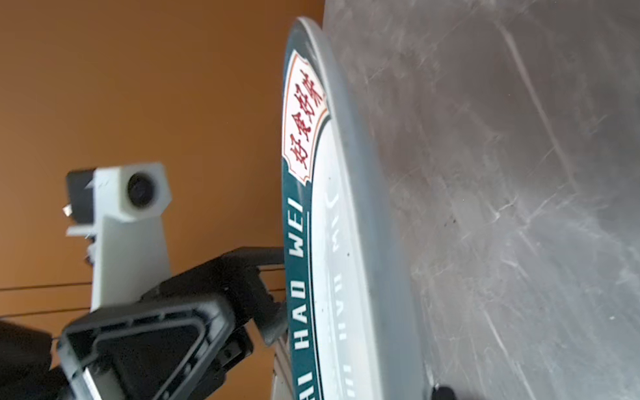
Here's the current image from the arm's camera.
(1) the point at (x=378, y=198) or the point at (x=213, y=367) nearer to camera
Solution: the point at (x=378, y=198)
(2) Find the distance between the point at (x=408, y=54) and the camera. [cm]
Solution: 41.2 centimeters
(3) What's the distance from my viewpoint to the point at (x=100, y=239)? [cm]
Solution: 27.8 centimeters
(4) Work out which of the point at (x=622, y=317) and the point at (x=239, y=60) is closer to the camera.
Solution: the point at (x=622, y=317)
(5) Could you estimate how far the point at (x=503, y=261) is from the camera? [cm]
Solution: 28.8 centimeters
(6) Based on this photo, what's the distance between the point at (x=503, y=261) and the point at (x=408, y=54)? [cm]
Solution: 21.8 centimeters
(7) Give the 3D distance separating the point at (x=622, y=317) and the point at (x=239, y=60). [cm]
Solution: 59.2 centimeters
